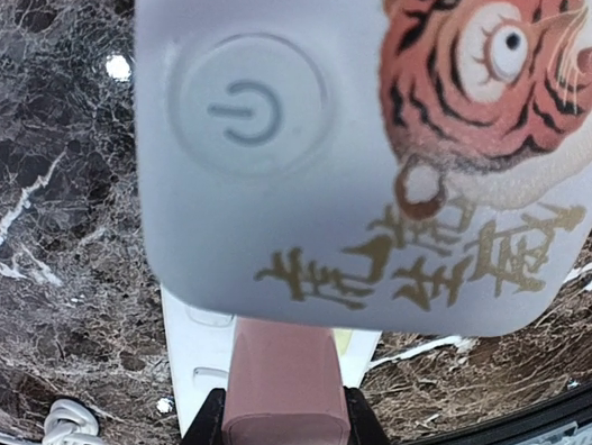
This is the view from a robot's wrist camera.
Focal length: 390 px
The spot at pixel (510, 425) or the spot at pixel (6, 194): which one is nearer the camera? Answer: The spot at pixel (6, 194), I think.
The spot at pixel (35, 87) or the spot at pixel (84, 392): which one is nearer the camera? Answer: The spot at pixel (35, 87), I think.
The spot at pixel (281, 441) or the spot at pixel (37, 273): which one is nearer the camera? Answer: The spot at pixel (281, 441), I think.
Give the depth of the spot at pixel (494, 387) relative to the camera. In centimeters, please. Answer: It's roughly 19.4cm from the lens.
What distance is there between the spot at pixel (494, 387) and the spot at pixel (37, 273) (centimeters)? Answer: Approximately 25.9cm.
